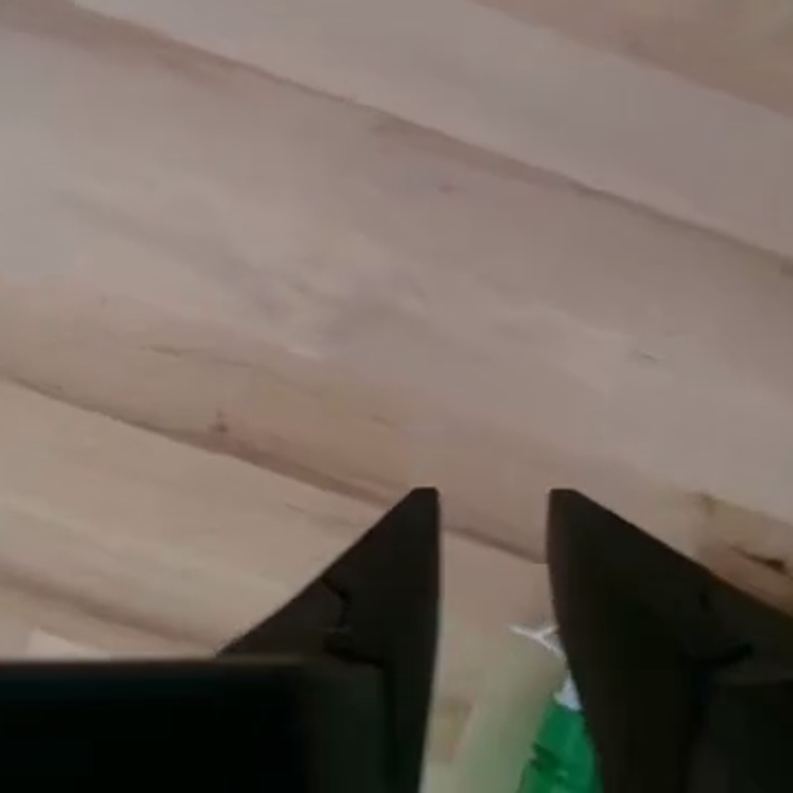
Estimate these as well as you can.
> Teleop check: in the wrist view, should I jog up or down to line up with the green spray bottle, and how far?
Down: 146 millimetres.
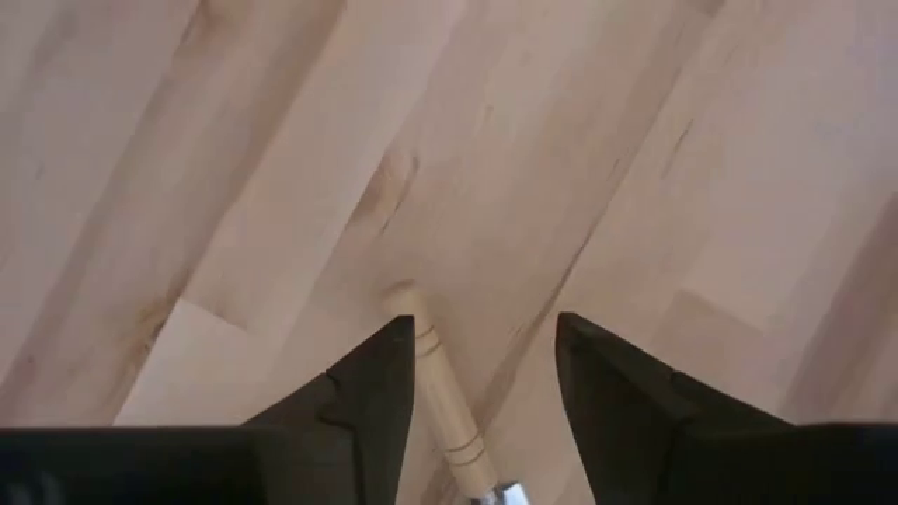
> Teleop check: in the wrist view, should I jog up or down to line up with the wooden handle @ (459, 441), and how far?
Down: 81 millimetres.
